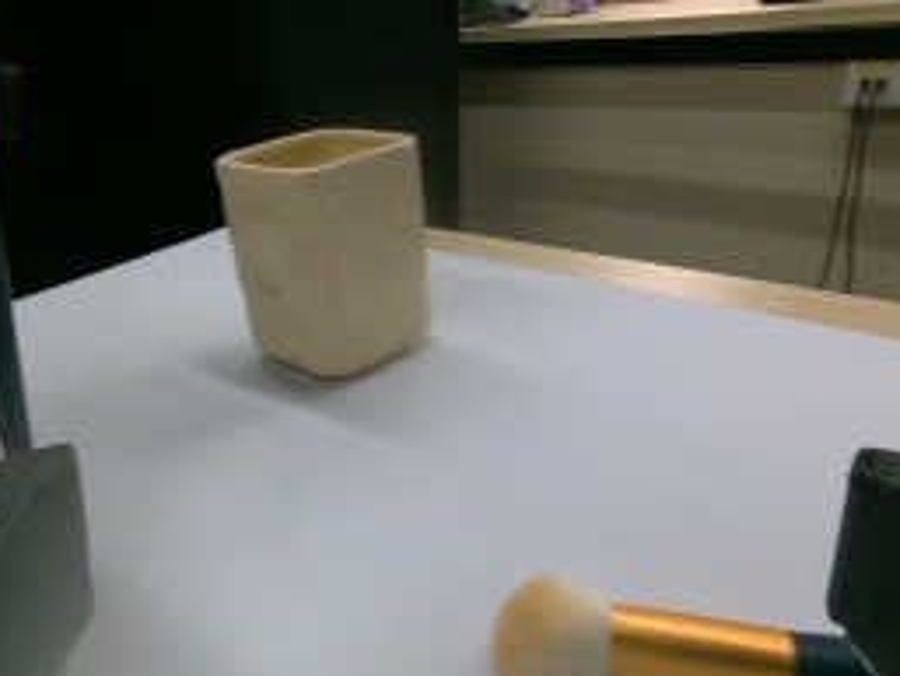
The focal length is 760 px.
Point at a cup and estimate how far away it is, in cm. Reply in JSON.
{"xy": [327, 246], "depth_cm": 34.9}
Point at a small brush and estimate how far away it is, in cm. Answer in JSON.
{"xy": [677, 646], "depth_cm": 20.0}
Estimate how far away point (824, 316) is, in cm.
43.6
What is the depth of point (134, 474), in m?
0.33
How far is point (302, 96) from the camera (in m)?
1.09
